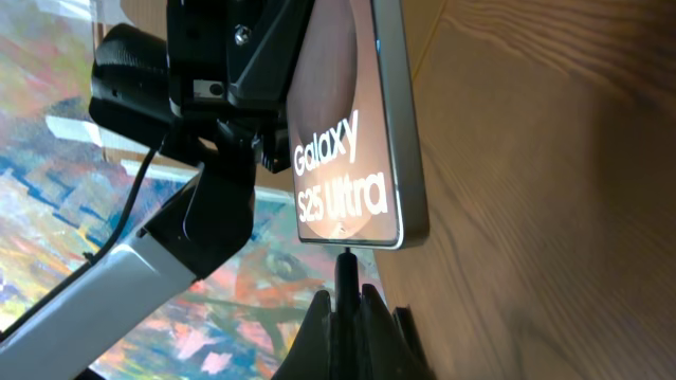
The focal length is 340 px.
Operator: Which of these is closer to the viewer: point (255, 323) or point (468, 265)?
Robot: Point (468, 265)
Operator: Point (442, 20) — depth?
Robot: 61.7cm
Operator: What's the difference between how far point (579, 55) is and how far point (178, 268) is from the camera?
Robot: 8.8cm
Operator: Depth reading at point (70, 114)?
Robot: 69.2cm
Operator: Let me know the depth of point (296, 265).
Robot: 99.9cm
